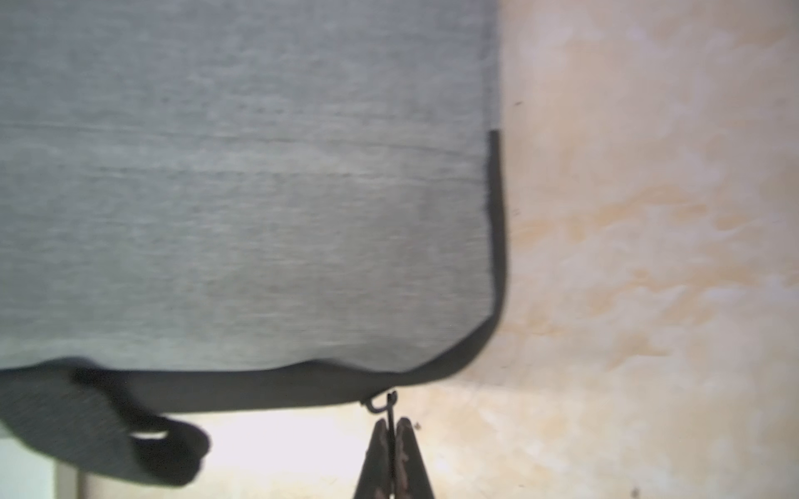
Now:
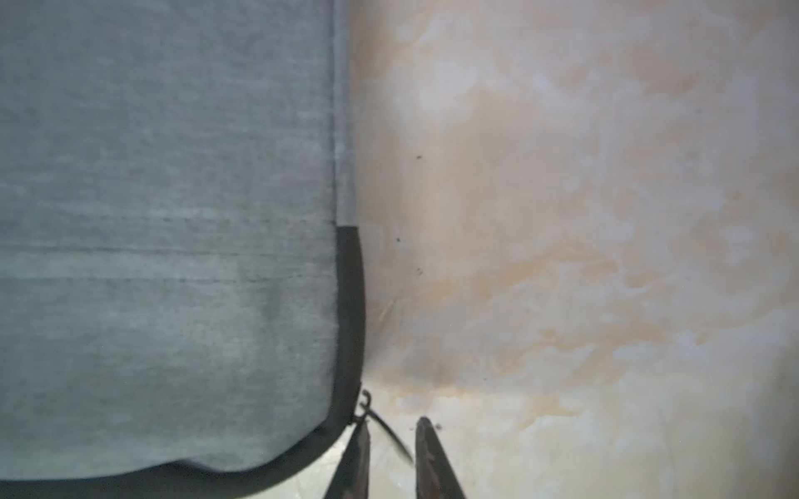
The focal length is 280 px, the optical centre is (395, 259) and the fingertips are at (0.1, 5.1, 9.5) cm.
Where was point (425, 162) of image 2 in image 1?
[525, 108]
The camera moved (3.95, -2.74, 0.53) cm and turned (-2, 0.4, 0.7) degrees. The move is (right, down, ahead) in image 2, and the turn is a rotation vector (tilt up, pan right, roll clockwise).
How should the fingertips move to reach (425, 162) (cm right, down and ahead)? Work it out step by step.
Match in image 1: (525, 108)
Lens distortion: small
With the camera's turn undone = (525, 108) rotated by (2, -0.4, -0.7) degrees = (523, 94)
Parallax in x = 523 - 425 = 98 px
Pixels from centre = 523 - 395 = 128 px
Depth = (focal length * move right - pixels from centre * move ahead) / parallax = (280 * 3.95 - 128 * 0.53) / 98 = (1106 - 67.84) / 98 = 1038.16 / 98 = 10.6 cm
Right of the camera: about 1.2 cm
Down from the camera: about -3.4 cm
Offset = (right, down, depth) - fingertips = (1.2, -3.4, 10.6) - (0.1, 5.1, 9.5) = (1.1, -8.5, 1.1) cm
Is that point where the fingertips would close? no
